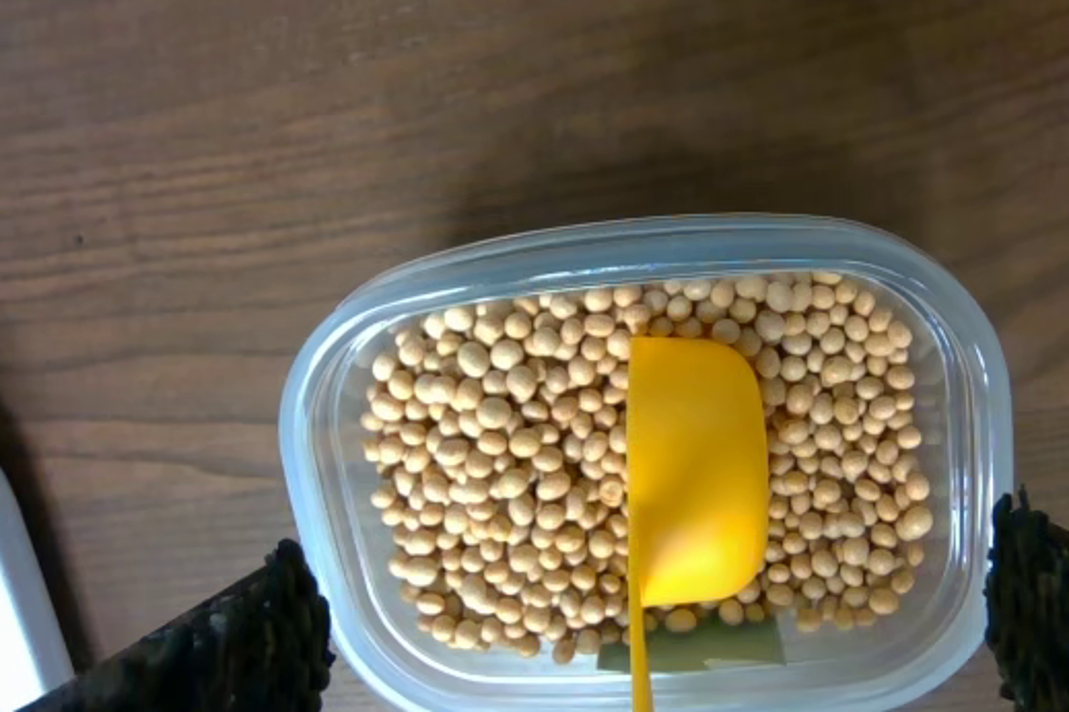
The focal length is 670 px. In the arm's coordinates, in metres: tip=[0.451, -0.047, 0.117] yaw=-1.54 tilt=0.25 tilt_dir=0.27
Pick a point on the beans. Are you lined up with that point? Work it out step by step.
Beans: pixel (493, 457)
Going straight down, the gripper lands at: (646, 464)
Offset right in the picture ~ -0.037 m
Offset up in the picture ~ -0.004 m
Picture right, in the arm's axes = (cos(yaw), sin(yaw)) = (cos(-1.54), sin(-1.54)) = (0.031, -1.000)
Picture up, in the arm's axes = (-sin(yaw), cos(yaw)) = (1.000, 0.031)
Move = offset right * picture right + offset up * picture up = -0.037 * (0.031, -1.000) + (-0.004) * (1.000, 0.031) = (-0.005, 0.037) m
New position = tip + move = (0.451, -0.047) + (-0.005, 0.037) = (0.446, -0.010) m
Length of the move = sqrt((-0.005)**2 + 0.037**2) = 0.037 m
Lined up (within 0.02 m)? 0.037 >= 0.02, so no
